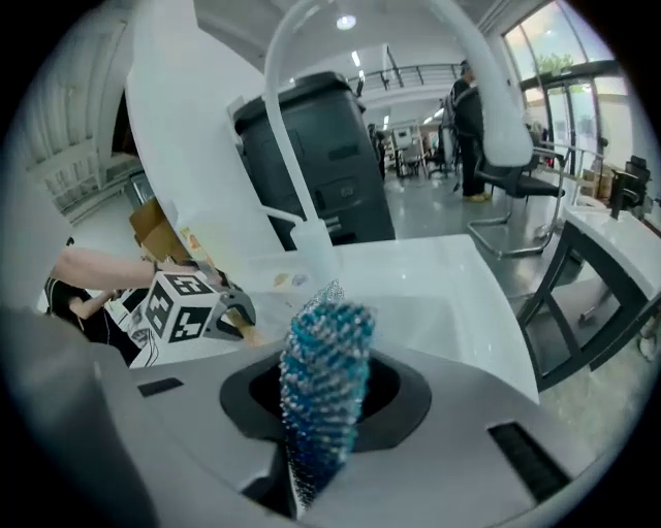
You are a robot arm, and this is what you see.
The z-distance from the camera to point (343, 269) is 27.6 centimetres.
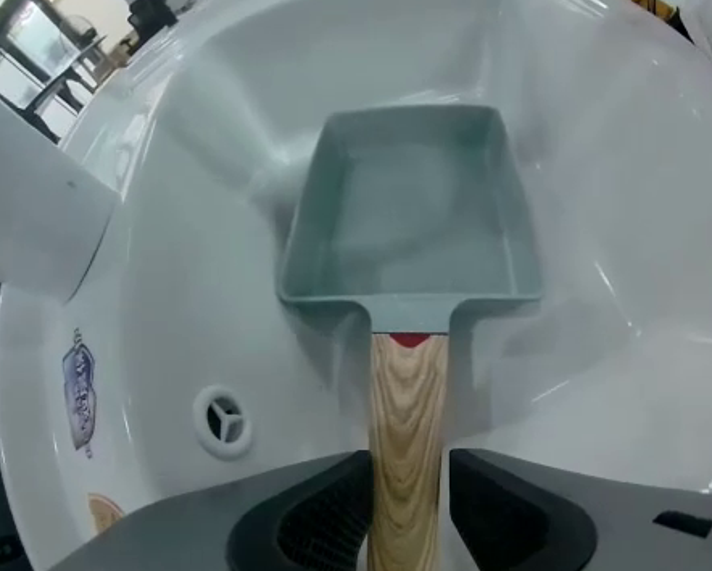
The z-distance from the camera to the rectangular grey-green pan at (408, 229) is 16.1 centimetres.
